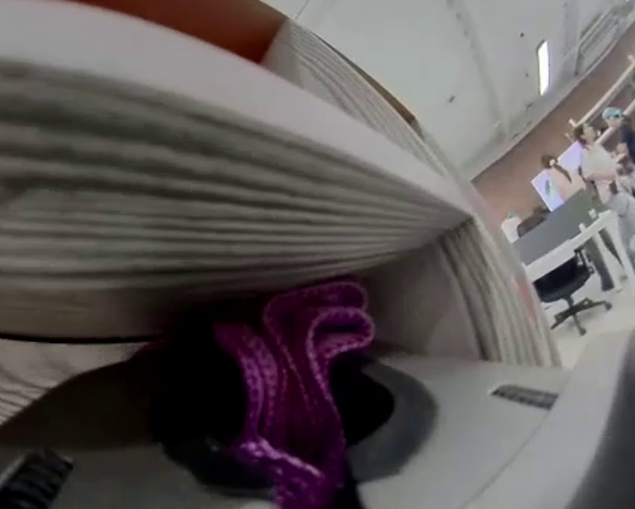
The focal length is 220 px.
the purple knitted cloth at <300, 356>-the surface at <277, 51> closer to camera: the purple knitted cloth at <300, 356>
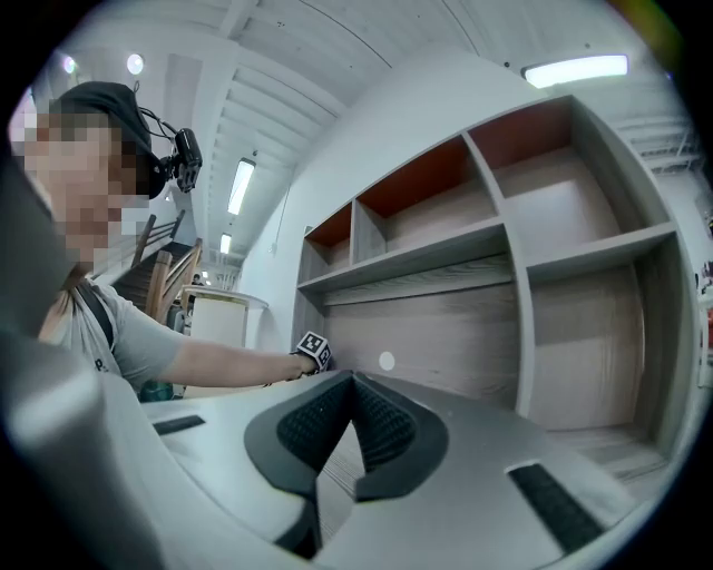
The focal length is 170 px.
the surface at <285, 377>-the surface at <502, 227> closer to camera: the surface at <502, 227>
